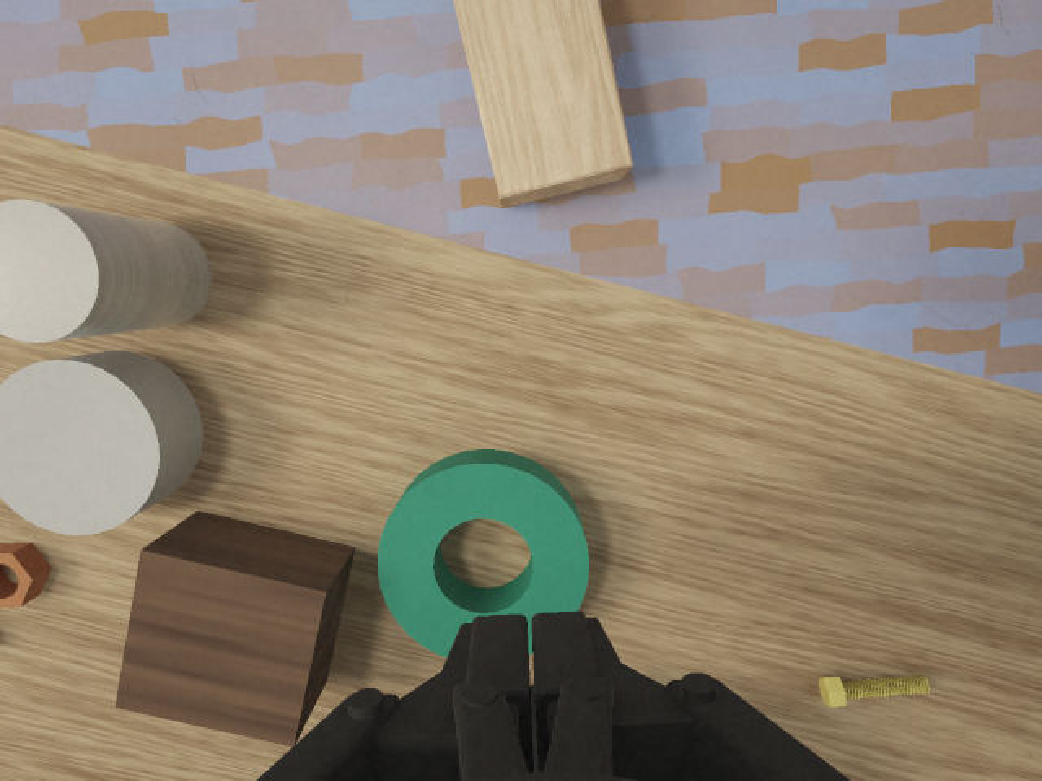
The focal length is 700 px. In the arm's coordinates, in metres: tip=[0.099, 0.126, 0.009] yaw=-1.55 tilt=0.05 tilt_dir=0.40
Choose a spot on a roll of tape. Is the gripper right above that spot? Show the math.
Roll of tape: at (481, 495)
Spot straight below the gripper: (529, 488)
Offset right in the image ≈ -0.015 m
Offset up in the image ≈ -0.002 m
Image right, in the arm's axes = (cos(yaw), sin(yaw)) = (cos(-1.55), sin(-1.55)) = (0.021, -1.000)
Image up, in the arm's axes = (-sin(yaw), cos(yaw)) = (1.000, 0.021)
Move = offset right · image right + offset up · image up = -0.015 · (0.021, -1.000) + (-0.002) · (1.000, 0.021) = (-0.002, 0.015) m
New position = tip + move = (0.099, 0.126) + (-0.002, 0.015) = (0.097, 0.141) m
Distance to move = √((-0.002)² + 0.015²) = 0.015 m
Lined up (within 0.02 m)? 0.015 < 0.02, so yes
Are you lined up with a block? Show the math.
Block: at (233, 627)
Spot straight below the gripper: (529, 488)
Offset right in the image ≈ -0.090 m
Offset up in the image ≈ -0.034 m
Image right, in the arm's axes = (cos(yaw), sin(yaw)) = (cos(-1.55), sin(-1.55)) = (0.021, -1.000)
Image up, in the arm's axes = (-sin(yaw), cos(yaw)) = (1.000, 0.021)
Move = offset right · image right + offset up · image up = -0.090 · (0.021, -1.000) + (-0.034) · (1.000, 0.021) = (-0.036, 0.089) m
New position = tip + move = (0.099, 0.126) + (-0.036, 0.089) = (0.063, 0.215) m
Distance to move = √((-0.036)² + 0.089²) = 0.096 m
Lined up (within 0.02 m)? 0.096 ≥ 0.02, so no
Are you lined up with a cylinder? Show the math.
Cylinder: at (95, 272)
Spot straight below the gripper: (529, 488)
Offset right in the image ≈ -0.102 m
Offset up in the image ≈ 0.071 m
Image right, in the arm's axes = (cos(yaw), sin(yaw)) = (cos(-1.55), sin(-1.55)) = (0.021, -1.000)
Image up, in the arm's axes = (-sin(yaw), cos(yaw)) = (1.000, 0.021)
Move = offset right · image right + offset up · image up = -0.102 · (0.021, -1.000) + 0.071 · (1.000, 0.021) = (0.069, 0.103) m
New position = tip + move = (0.099, 0.126) + (0.069, 0.103) = (0.168, 0.229) m
Distance to move = √(0.069² + 0.103²) = 0.124 m
Lined up (within 0.02 m)? 0.124 ≥ 0.02, so no
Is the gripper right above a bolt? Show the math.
Bolt: at (870, 689)
Spot straight below the gripper: (529, 488)
Offset right in the image ≈ 0.114 m
Offset up in the image ≈ -0.081 m
Image right, in the arm's axes = (cos(yaw), sin(yaw)) = (cos(-1.55), sin(-1.55)) = (0.021, -1.000)
Image up, in the arm's axes = (-sin(yaw), cos(yaw)) = (1.000, 0.021)
Move = offset right · image right + offset up · image up = 0.114 · (0.021, -1.000) + (-0.081) · (1.000, 0.021) = (-0.079, -0.116) m
New position = tip + move = (0.099, 0.126) + (-0.079, -0.116) = (0.020, 0.010) m
Distance to move = √((-0.079)² + (-0.116)²) = 0.140 m
Lined up (within 0.02 m)? 0.140 ≥ 0.02, so no
